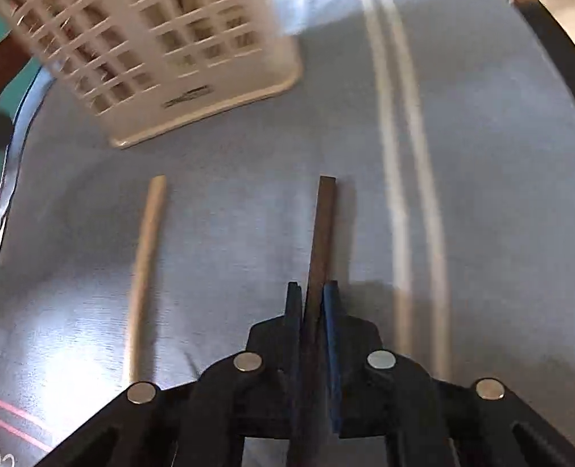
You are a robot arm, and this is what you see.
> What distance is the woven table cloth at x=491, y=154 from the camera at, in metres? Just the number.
0.152
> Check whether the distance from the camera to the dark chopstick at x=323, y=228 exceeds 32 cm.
No
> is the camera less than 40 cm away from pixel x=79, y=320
Yes
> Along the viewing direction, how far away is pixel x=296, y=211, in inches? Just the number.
6.9
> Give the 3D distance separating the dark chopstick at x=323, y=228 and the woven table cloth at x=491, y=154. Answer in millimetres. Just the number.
92
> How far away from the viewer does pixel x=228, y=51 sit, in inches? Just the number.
7.0
